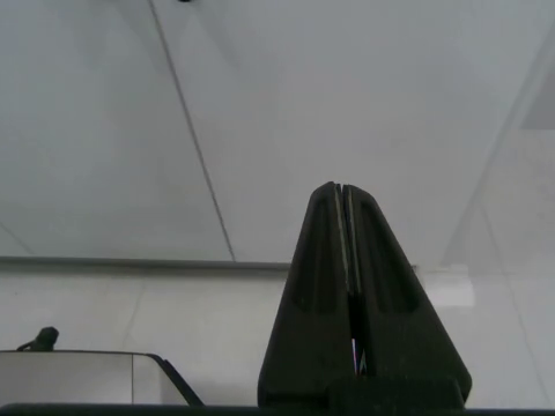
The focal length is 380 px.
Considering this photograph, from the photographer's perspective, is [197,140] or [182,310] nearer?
[197,140]

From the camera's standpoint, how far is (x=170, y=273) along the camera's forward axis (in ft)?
2.688

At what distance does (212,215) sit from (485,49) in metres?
0.433

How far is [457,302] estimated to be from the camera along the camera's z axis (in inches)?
28.85

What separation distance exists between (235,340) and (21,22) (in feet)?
1.861

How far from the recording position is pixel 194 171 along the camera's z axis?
535 mm

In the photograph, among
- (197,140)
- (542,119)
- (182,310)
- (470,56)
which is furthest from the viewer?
(542,119)

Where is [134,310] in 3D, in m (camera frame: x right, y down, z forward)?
(-0.280, 0.203, 0.775)

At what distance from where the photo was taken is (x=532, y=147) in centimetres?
98.0

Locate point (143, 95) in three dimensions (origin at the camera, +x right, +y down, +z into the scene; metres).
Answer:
(-0.151, -0.129, 0.447)

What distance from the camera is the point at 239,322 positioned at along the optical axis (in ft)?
2.426

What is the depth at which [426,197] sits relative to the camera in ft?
1.731

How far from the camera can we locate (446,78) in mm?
384

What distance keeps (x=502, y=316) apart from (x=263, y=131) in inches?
23.84

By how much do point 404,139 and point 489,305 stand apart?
477mm

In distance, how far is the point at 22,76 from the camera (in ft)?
1.460

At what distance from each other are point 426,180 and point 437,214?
0.271ft

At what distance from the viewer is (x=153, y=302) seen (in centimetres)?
78.4

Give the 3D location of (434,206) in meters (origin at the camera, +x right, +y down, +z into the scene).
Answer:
(0.231, -0.002, 0.540)

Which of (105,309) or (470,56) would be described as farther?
(105,309)

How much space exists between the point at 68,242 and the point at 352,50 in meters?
0.595

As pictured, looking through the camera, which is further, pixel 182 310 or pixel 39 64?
pixel 182 310

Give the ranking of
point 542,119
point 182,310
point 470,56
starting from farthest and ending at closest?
point 542,119
point 182,310
point 470,56
